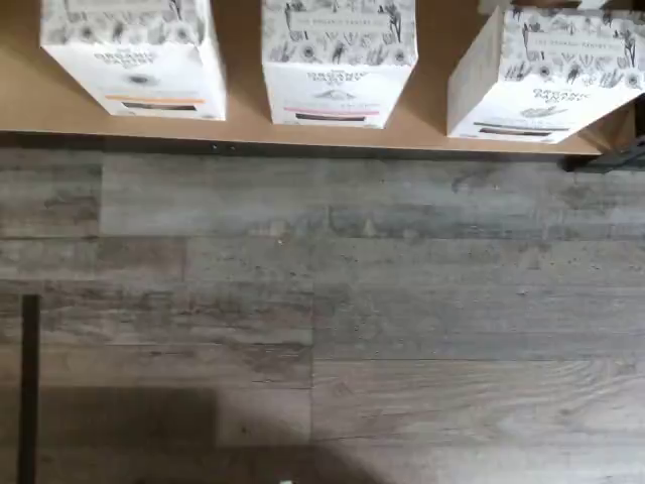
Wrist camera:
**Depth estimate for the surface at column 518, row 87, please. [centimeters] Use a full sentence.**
From where the picture was taken, the surface at column 518, row 87 is about 49.1 centimeters away.

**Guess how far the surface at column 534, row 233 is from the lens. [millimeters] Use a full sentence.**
Along the camera's viewing axis, the surface at column 534, row 233 is 729 millimeters out.

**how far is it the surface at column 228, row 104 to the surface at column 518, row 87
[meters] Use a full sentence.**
From the surface at column 228, row 104 to the surface at column 518, row 87 it is 0.306 meters.

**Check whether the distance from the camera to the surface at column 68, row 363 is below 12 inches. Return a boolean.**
false

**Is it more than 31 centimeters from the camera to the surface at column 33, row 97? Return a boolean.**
true

